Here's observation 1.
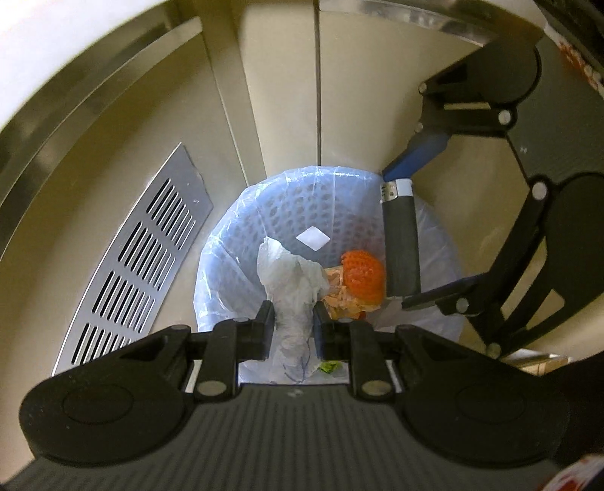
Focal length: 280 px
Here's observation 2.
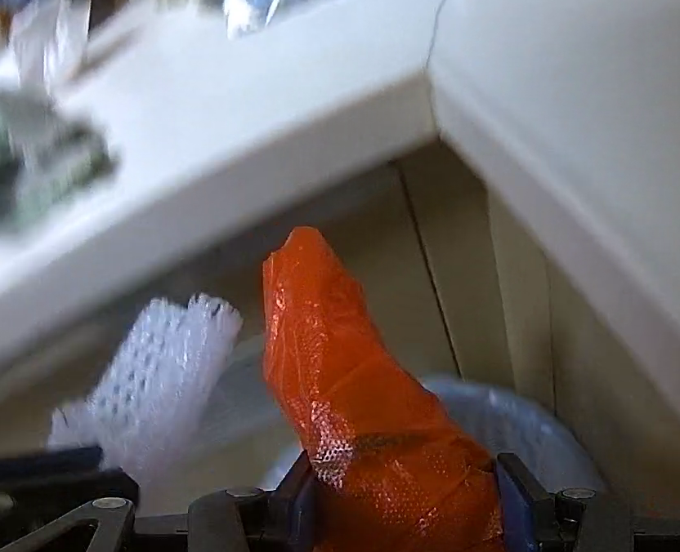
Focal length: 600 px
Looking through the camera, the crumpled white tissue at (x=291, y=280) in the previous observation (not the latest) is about 155 millimetres away.
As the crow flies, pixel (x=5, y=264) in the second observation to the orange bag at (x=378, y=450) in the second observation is 231 millimetres.
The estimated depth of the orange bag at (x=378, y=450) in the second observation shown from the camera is 123 millimetres.
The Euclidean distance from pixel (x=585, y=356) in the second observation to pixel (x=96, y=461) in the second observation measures 237 millimetres.
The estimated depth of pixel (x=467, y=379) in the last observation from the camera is 464 millimetres.
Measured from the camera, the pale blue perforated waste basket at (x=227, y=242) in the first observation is 268 millimetres away.
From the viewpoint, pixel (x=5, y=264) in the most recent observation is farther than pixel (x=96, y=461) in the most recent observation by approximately 78 millimetres.
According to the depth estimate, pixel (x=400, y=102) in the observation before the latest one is 201 millimetres from the camera.
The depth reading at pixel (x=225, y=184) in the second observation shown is 270 millimetres.
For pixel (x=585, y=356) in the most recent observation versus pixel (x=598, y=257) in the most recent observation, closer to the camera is pixel (x=598, y=257) in the most recent observation.
